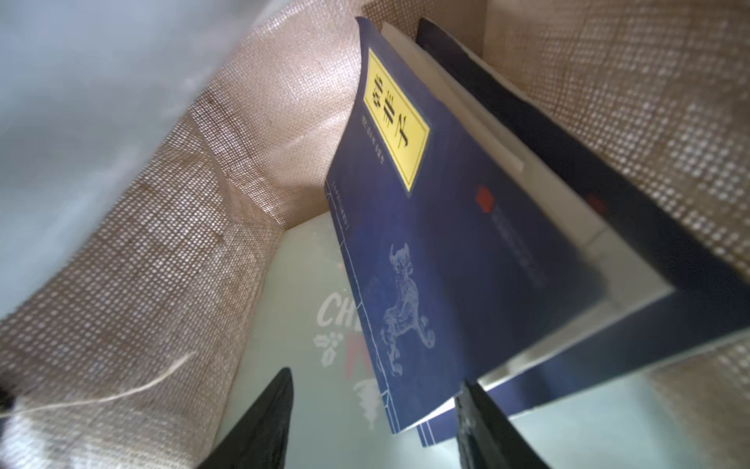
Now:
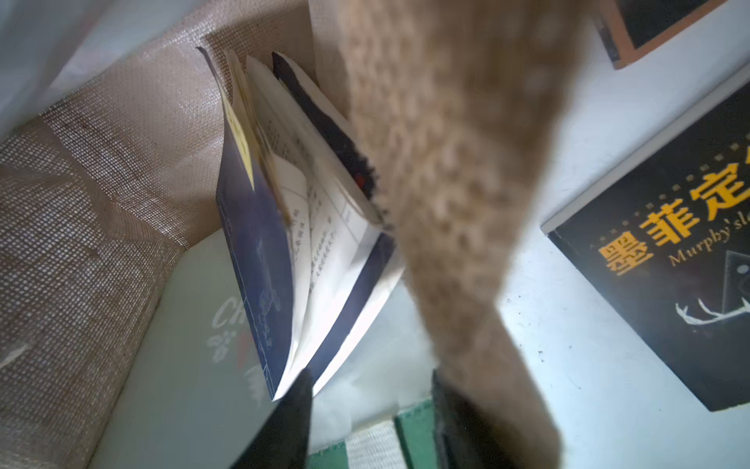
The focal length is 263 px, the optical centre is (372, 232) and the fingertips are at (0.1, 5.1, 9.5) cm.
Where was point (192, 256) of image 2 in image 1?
[294, 240]
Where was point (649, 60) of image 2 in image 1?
out of view
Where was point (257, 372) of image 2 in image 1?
[369, 388]
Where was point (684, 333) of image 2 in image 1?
out of view
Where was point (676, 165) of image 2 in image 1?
out of view
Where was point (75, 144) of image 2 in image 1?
[200, 119]
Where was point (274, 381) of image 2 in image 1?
[400, 415]
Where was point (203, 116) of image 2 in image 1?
[320, 93]
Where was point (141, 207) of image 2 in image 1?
[249, 185]
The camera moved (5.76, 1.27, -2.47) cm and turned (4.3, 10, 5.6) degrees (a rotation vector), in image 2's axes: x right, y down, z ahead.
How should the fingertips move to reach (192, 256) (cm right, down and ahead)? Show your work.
Match in image 1: (294, 240)
Lens distortion: small
With the camera's turn undone = (294, 240) rotated by (-4.3, -10, -5.6) degrees = (242, 272)
Shift in x = 242 - 192 = 50 px
Pixels from centre = 242 - 372 = -130 px
Depth = (focal length × move right - pixels from centre × move ahead) / shift = (263 × 5.76 - (-130) × (-2.47)) / 50 = (1514.88 - 321.1) / 50 = 1193.78 / 50 = 23.9 cm
Right of the camera = (x - centre x) × depth / focal length = (192 - 372) × 23.9 / 263 = -16.4 cm
Down from the camera = (y - centre y) × depth / focal length = (256 - 232) × 23.9 / 263 = 2.2 cm
Offset = (right, down, depth) - fingertips = (-16.4, 2.2, 23.9) - (0.1, 5.1, 9.5) = (-16.5, -2.9, 14.4) cm
Between the fingers? no
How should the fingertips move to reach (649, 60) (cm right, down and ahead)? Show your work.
Match in image 1: out of view, so can't triangulate
Estimated depth ≈ 16.8 cm
Right of the camera ≈ 17.8 cm
Down from the camera ≈ -10.3 cm
Offset = (right, down, depth) - fingertips = (17.8, -10.3, 16.8) - (0.1, 5.1, 9.5) = (17.7, -15.4, 7.3) cm
Between the fingers? no
